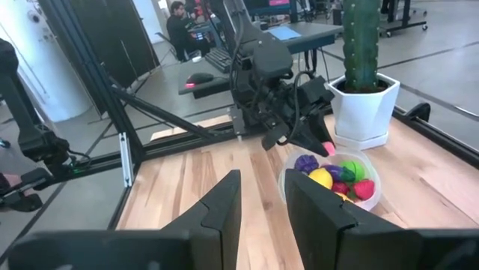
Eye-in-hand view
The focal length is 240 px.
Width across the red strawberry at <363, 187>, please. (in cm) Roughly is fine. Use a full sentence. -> To grasp the red strawberry at <363, 187>, the gripper must open about 3 cm.
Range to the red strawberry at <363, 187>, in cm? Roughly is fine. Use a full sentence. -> The red strawberry at <363, 187> lies at roughly 40 cm from the camera.
